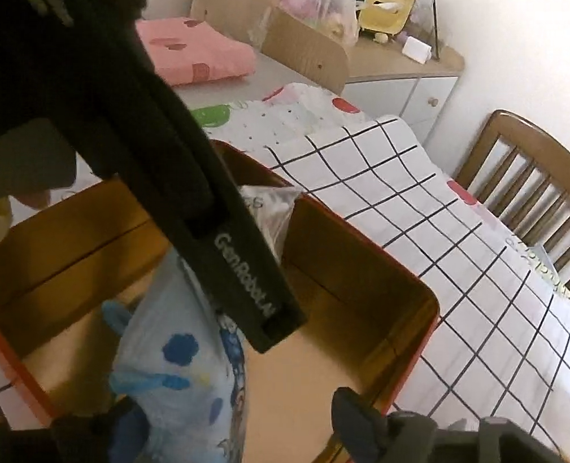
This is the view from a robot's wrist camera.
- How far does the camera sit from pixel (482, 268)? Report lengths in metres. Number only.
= 0.375
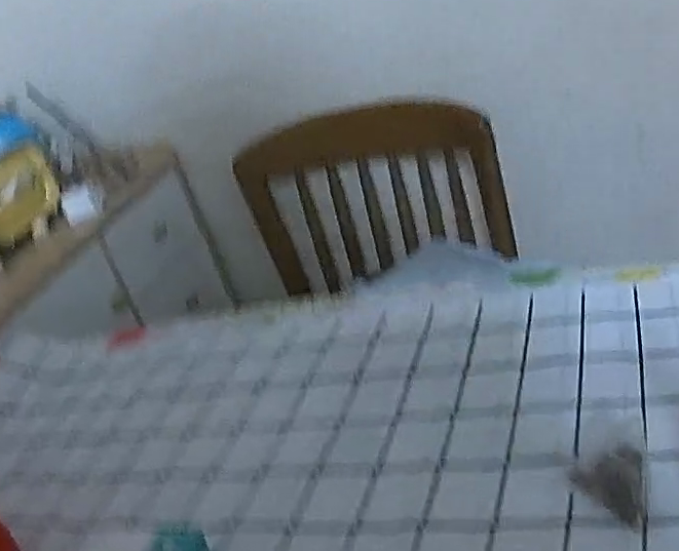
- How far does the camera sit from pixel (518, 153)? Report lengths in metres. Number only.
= 1.228
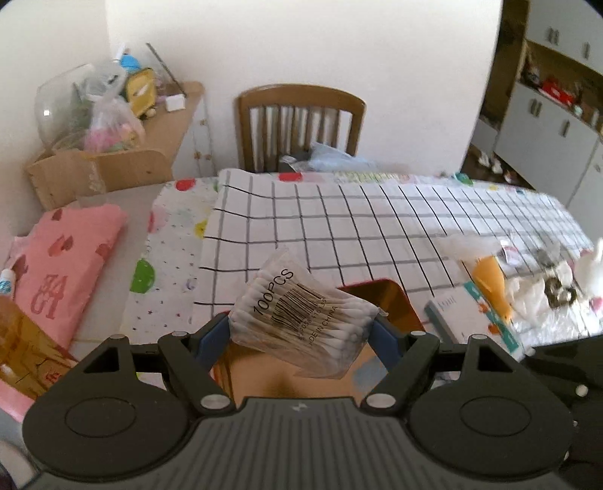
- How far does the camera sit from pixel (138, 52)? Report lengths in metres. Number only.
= 0.703
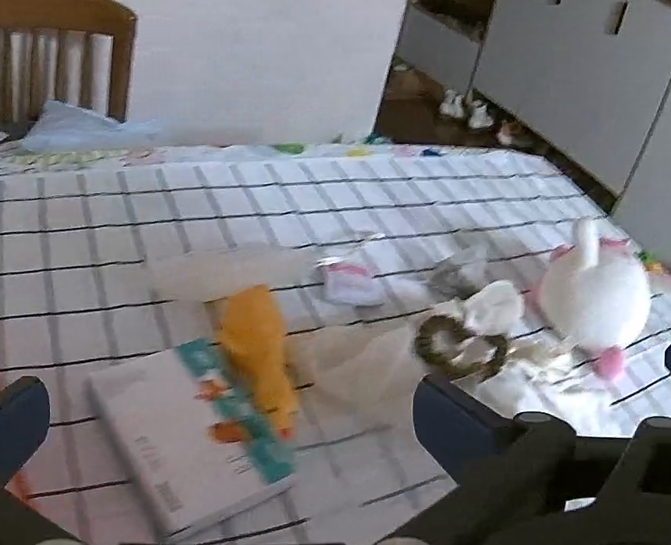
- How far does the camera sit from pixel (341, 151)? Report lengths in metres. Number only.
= 0.663
